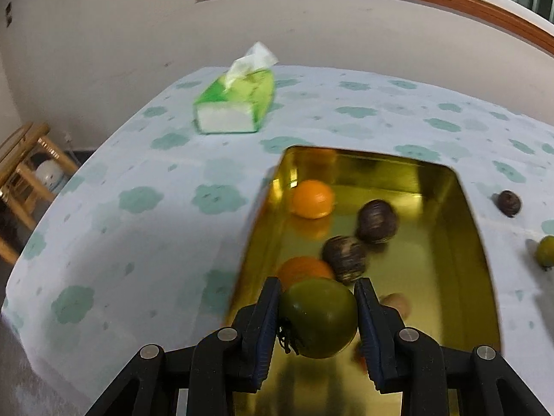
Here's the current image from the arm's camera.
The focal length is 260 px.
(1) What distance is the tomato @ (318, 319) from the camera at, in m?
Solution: 0.098m
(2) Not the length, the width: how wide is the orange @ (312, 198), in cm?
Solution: 4.1cm
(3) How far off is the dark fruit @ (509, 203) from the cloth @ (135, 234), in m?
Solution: 0.433m
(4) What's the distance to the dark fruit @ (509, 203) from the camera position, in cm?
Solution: 26.3cm
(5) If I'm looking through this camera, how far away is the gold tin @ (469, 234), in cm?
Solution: 20.0cm
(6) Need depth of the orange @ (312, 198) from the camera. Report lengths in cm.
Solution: 23.6cm
